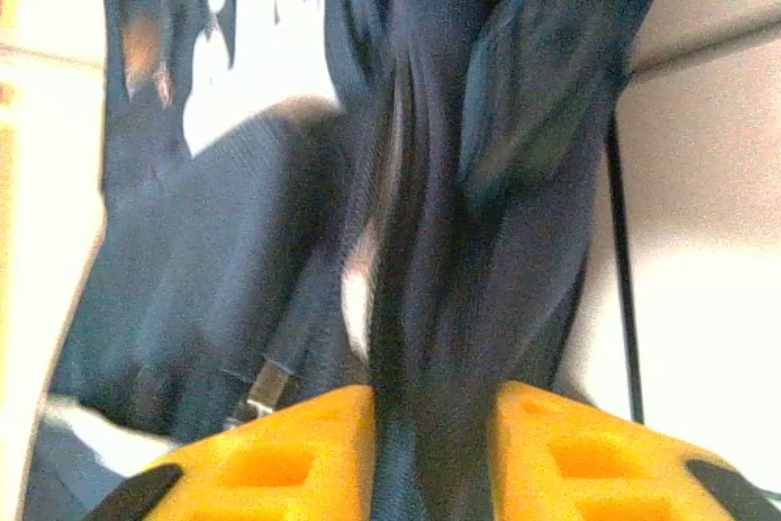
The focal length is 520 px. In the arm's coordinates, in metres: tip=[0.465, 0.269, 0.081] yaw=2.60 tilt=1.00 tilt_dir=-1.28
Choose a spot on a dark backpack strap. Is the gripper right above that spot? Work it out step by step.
Dark backpack strap: at (445, 295)
Going straight down, the gripper lands at: (429, 411)
Offset right in the image: about 0.002 m
Offset up in the image: about 0.021 m
Image right, in the arm's axes = (cos(yaw), sin(yaw)) = (cos(2.60), sin(2.60)) = (-0.857, 0.516)
Image up, in the arm's axes = (-sin(yaw), cos(yaw)) = (-0.516, -0.857)
Move = offset right * image right + offset up * image up = 0.002 * (-0.857, 0.516) + 0.021 * (-0.516, -0.857) = (-0.013, -0.017) m
Target = tip + move = (0.465, 0.269) + (-0.013, -0.017) = (0.452, 0.252) m
Length of the move = sqrt((-0.013)^2 + (-0.017)^2) = 0.021 m
Lined up (within 0.02 m)? 0.021 >= 0.02, so no
